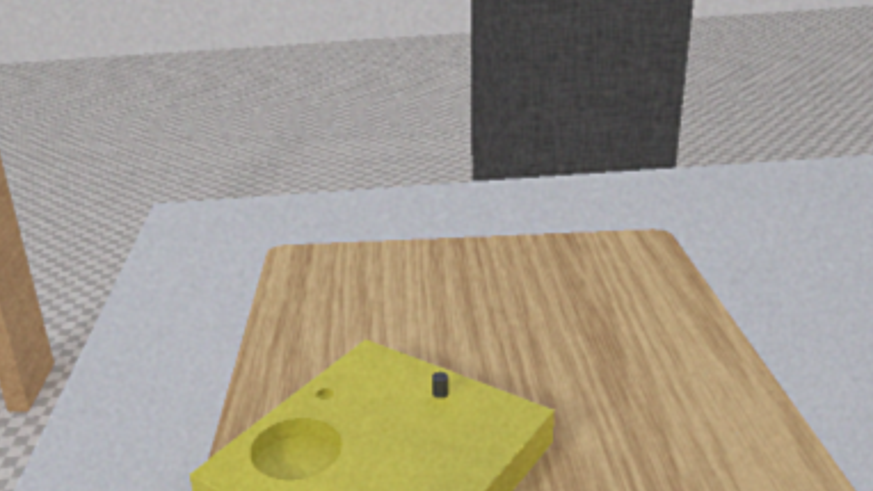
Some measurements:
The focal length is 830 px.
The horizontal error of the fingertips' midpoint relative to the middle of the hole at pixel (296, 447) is 6 inches.
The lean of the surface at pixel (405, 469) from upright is 90°.
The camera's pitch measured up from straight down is 63°.
